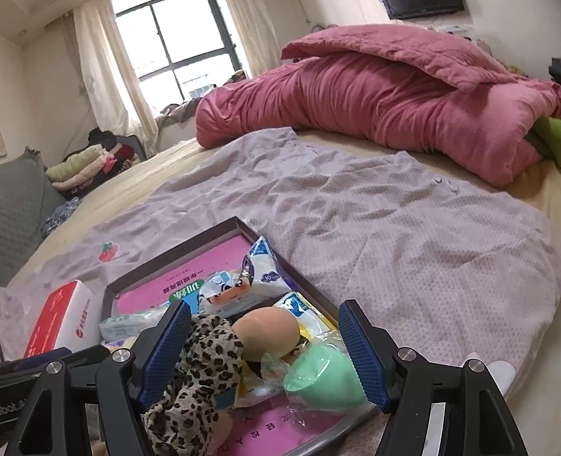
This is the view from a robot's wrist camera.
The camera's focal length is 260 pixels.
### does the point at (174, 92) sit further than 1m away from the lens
Yes.

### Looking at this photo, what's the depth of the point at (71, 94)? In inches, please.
69.9in.

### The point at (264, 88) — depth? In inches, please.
34.9in.

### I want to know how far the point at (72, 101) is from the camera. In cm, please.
180.6cm.

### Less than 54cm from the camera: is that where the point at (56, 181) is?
No.

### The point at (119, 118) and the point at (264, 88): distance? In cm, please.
210.9cm.

